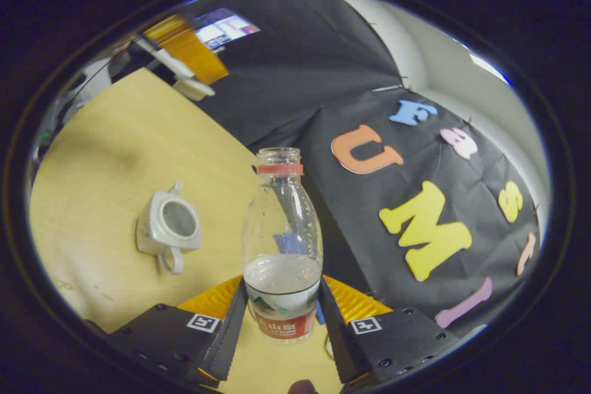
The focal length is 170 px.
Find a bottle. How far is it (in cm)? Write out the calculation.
Pixel: (282, 233)
Endpoints: (242, 245), (322, 245)
Size in pixels = 322 - 242 = 80 px
Physical size ≈ 5.4 cm
Distance from the camera = focal length · physical size / size in pixels = 170 · 5.4 / 80 = 11.5 cm
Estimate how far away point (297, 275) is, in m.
0.106
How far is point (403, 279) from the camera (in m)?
0.468
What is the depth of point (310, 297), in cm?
11.2
